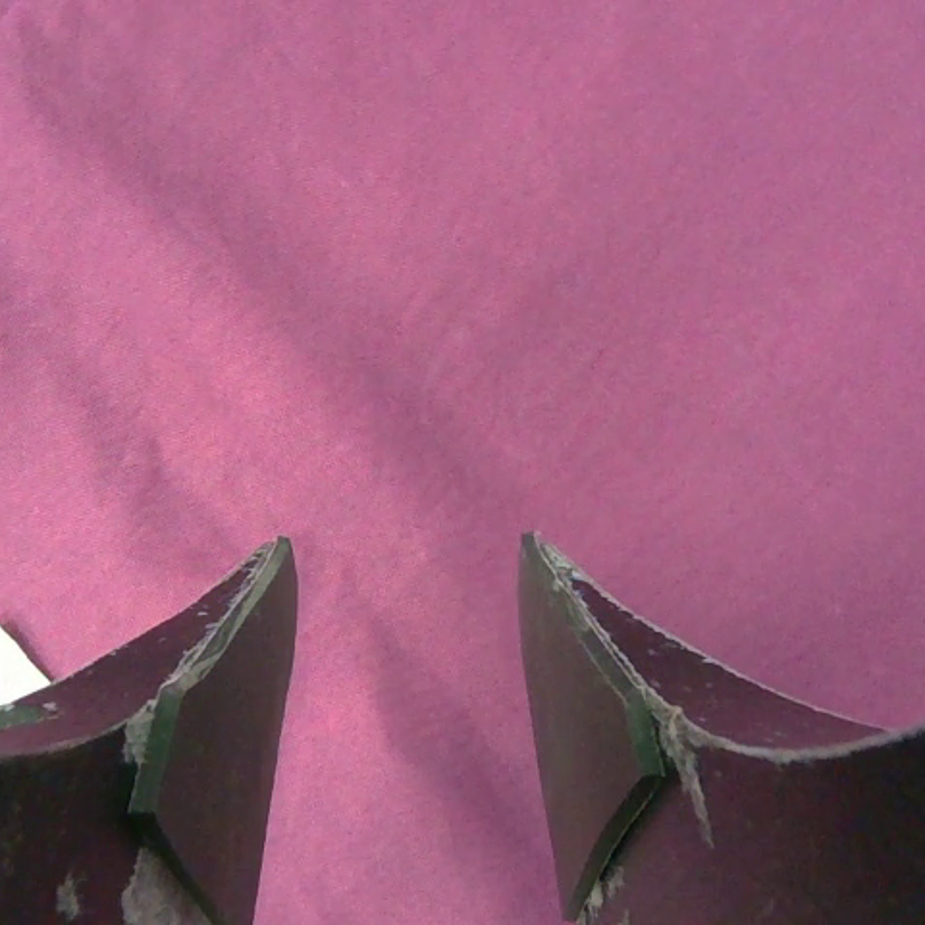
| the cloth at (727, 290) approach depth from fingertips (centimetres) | 9 |
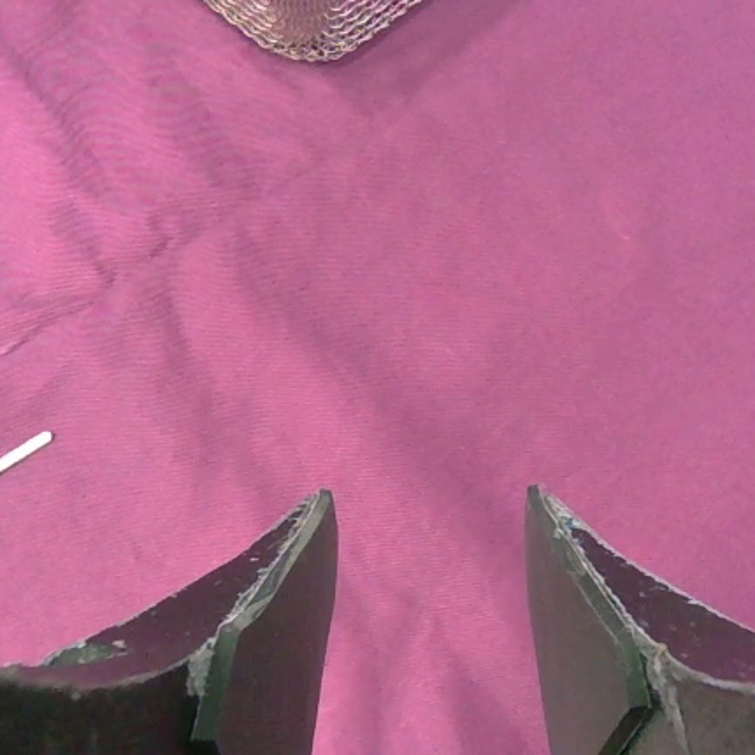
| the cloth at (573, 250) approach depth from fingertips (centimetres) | 16 |
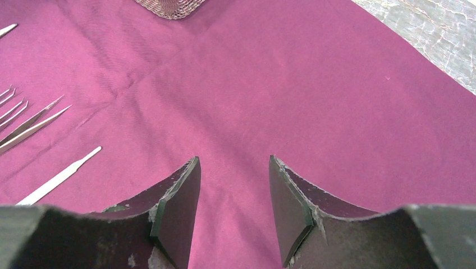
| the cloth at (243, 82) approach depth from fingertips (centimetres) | 15 |
